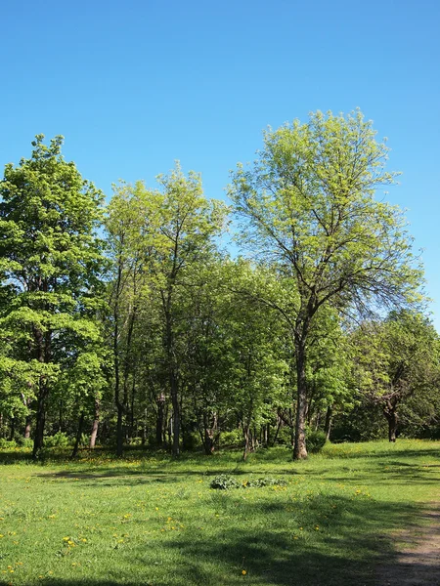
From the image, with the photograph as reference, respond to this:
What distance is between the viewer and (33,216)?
98.8 feet

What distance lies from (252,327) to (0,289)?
16232 millimetres

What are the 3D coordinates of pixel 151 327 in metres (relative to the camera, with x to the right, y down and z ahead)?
(-4.71, 2.37, 32.84)

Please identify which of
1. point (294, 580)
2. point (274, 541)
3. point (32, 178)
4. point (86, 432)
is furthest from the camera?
point (86, 432)

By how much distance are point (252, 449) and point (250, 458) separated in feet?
20.2

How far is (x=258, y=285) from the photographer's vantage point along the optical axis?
26.2 m

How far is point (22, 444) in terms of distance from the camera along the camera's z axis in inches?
1832

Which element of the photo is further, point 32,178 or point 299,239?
point 32,178

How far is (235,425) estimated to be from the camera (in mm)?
46469

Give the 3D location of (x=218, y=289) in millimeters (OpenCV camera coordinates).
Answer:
(-82, -191, 26766)

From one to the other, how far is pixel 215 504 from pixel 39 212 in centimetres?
2313

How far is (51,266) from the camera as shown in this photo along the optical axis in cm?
2838

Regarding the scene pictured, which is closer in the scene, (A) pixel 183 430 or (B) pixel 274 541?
(B) pixel 274 541

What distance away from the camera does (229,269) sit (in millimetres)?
27672

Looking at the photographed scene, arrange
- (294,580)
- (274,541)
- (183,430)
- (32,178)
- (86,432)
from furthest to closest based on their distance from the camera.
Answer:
(86,432)
(183,430)
(32,178)
(274,541)
(294,580)

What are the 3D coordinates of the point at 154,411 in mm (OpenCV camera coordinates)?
(-7439, 13391, 54188)

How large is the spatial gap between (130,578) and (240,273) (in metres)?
21.2

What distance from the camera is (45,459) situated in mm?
29250

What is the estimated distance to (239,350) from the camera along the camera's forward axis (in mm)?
27453

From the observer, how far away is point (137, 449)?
41.6 m

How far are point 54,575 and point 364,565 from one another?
463 cm

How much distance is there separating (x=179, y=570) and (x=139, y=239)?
27051mm
